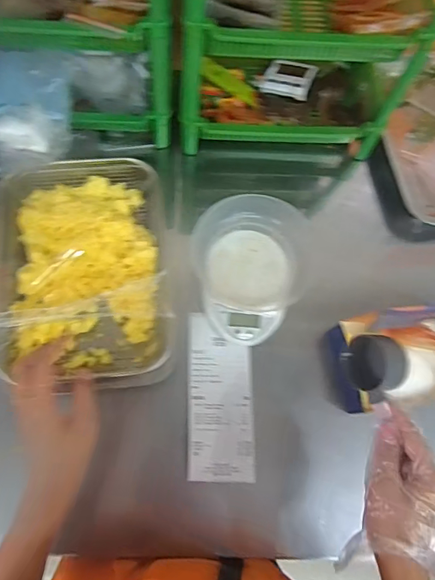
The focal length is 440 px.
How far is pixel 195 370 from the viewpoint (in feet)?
1.842

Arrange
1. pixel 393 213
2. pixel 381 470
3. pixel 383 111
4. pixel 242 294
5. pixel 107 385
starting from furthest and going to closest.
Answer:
pixel 393 213 > pixel 383 111 > pixel 242 294 > pixel 107 385 > pixel 381 470

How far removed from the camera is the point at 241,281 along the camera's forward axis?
542mm

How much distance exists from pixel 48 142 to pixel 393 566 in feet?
1.878

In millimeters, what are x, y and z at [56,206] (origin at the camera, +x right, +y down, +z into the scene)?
(-215, -112, 559)

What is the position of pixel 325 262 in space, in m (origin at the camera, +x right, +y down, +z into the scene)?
(0.182, -0.052, 0.775)

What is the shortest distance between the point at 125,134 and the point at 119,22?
0.182m

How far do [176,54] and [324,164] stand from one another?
312mm

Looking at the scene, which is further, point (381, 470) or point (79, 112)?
point (79, 112)

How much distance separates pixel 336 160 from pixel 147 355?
1.441 feet

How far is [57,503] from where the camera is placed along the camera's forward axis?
0.390 m

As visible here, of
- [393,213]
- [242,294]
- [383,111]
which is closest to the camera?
[242,294]

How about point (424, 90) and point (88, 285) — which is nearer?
point (88, 285)

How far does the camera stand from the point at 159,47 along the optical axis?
1.643 ft

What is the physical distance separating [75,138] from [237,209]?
0.909 feet

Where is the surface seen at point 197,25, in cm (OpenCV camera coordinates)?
(-2.5, -29.4, 47.4)

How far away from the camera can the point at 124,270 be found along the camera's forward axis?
1.834 ft

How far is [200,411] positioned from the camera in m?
0.545

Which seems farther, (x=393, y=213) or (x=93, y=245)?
(x=393, y=213)

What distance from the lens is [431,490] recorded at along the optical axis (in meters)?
0.371

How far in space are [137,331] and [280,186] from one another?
36.0 centimetres

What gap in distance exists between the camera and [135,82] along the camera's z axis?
640mm

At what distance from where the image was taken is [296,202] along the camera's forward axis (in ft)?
2.465
